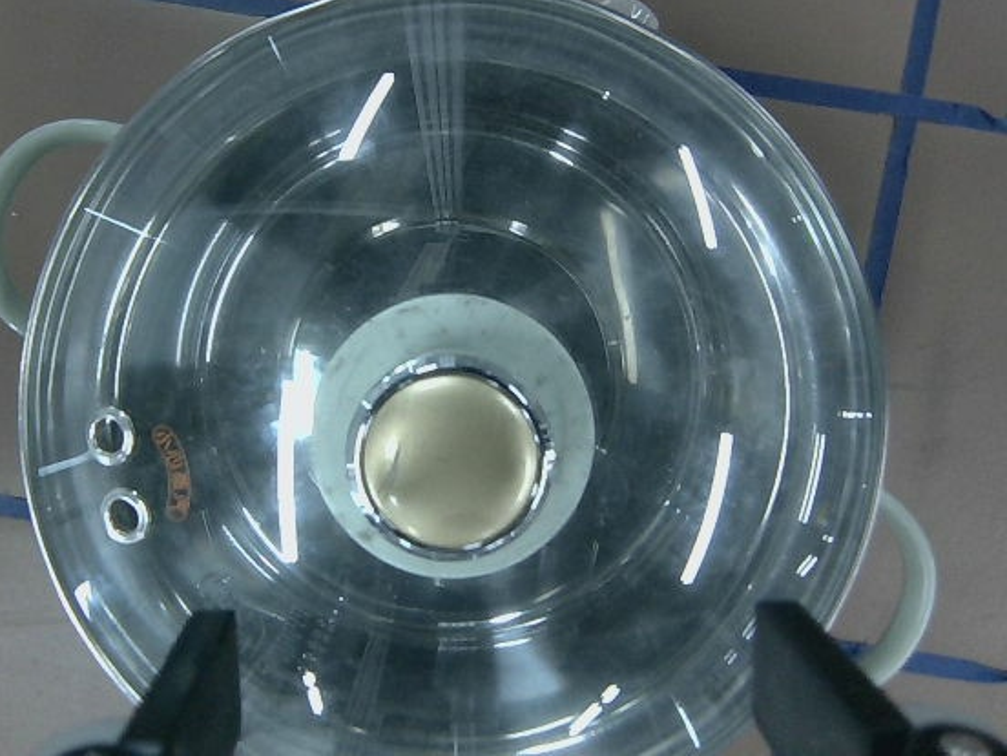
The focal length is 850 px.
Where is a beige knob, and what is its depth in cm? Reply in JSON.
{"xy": [451, 461], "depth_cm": 17.8}
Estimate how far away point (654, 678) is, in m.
0.26
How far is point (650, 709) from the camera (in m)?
0.25
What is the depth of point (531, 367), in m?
0.20
